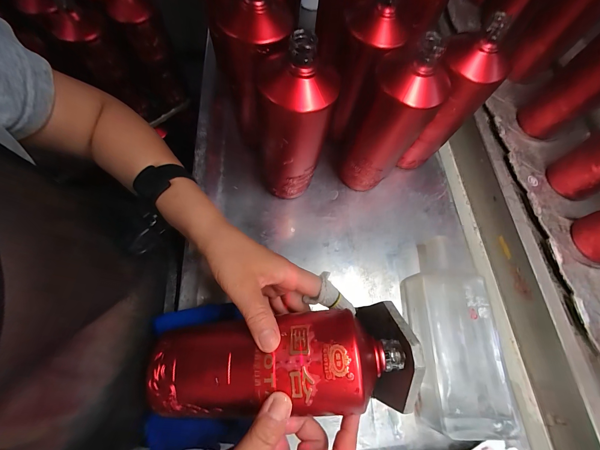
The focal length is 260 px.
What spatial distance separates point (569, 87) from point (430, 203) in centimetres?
27.2

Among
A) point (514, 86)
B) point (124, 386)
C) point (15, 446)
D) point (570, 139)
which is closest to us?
point (15, 446)

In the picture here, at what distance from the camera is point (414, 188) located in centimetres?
42.9

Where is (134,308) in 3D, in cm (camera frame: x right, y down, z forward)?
(-17.0, 8.6, 27.1)

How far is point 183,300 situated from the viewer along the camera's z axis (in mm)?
329

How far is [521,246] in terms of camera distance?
37.1 centimetres

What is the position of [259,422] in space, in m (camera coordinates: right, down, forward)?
(-0.029, 0.140, 0.187)

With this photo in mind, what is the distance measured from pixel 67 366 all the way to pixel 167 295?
134 millimetres

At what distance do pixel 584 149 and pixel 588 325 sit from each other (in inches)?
9.93

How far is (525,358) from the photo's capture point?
369mm

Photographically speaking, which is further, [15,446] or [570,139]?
[570,139]

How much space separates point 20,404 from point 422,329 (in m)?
0.363

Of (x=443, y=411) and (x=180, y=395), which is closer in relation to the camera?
(x=180, y=395)

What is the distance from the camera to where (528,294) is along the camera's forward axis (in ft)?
1.182

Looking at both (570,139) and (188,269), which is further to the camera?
(570,139)

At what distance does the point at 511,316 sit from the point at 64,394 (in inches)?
20.39

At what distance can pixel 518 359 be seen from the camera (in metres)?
0.376

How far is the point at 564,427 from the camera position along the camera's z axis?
1.062ft

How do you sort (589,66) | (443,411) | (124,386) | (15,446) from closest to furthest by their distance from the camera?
(15,446)
(124,386)
(443,411)
(589,66)

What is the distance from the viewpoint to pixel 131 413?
267mm

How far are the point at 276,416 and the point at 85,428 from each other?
0.541ft

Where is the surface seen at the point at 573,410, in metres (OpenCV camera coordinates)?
(0.330, 0.224, 0.317)

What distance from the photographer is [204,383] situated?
21.1 cm
